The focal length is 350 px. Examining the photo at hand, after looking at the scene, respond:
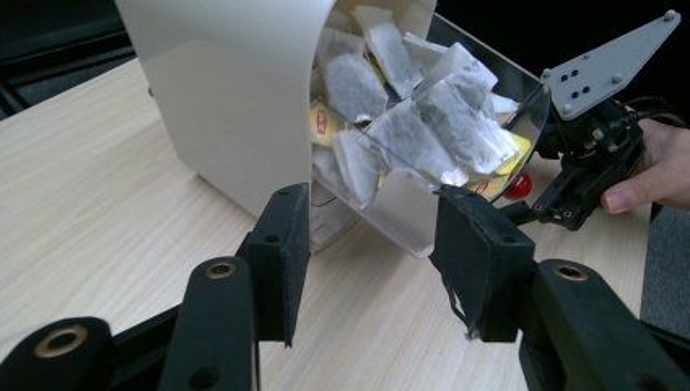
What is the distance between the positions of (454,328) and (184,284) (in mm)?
209

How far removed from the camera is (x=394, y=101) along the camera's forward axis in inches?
8.38

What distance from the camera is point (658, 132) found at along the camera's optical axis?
283 millimetres

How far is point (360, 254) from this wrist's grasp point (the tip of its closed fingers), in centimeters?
19.1

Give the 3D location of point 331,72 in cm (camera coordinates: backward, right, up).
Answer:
(-18.9, -0.8, 6.6)

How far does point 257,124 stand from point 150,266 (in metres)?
0.162

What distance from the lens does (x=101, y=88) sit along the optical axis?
0.411 metres

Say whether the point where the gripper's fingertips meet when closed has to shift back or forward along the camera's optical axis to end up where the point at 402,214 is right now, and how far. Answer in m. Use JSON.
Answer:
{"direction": "forward", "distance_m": 0.065}

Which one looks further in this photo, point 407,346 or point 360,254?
point 360,254

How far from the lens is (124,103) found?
0.397 metres

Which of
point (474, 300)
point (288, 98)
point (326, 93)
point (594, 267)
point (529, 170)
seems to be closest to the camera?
point (474, 300)

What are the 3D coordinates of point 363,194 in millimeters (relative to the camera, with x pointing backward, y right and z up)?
(-193, 10, 1)

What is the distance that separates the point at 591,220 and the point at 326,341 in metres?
0.279

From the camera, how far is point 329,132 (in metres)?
0.197

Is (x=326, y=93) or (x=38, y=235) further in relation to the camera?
(x=38, y=235)

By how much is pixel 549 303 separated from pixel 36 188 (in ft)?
1.328

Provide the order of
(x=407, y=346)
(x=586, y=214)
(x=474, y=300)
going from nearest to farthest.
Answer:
1. (x=474, y=300)
2. (x=407, y=346)
3. (x=586, y=214)

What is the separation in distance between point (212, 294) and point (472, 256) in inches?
2.29

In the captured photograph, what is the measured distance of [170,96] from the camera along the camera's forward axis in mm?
249

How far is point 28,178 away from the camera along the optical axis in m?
0.322

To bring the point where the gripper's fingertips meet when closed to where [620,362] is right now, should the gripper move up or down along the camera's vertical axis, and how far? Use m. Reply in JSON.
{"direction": "down", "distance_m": 0.016}

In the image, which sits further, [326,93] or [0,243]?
[0,243]

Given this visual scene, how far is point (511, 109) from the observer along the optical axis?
22.2 cm

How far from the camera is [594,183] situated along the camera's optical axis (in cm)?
26.7

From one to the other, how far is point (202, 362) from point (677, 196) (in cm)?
35.1

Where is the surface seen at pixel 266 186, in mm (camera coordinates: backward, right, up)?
(-242, -54, 6)

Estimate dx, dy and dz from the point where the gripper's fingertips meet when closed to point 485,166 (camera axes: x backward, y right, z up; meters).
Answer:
(-0.067, 0.062, 0.022)
